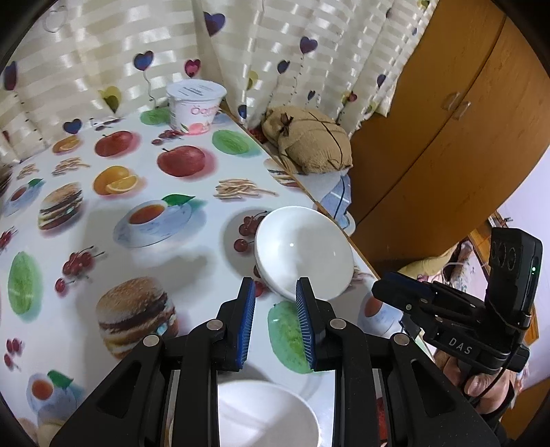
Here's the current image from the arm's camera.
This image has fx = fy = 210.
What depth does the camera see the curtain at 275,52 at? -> It's about 40.4 centimeters away.
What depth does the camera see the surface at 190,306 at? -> It's about 19.9 centimeters away.
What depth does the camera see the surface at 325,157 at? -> It's about 55.7 centimeters away.
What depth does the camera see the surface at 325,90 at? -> It's about 67.9 centimeters away.
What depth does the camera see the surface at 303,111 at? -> It's about 60.9 centimeters away.
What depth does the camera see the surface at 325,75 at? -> It's about 61.5 centimeters away.
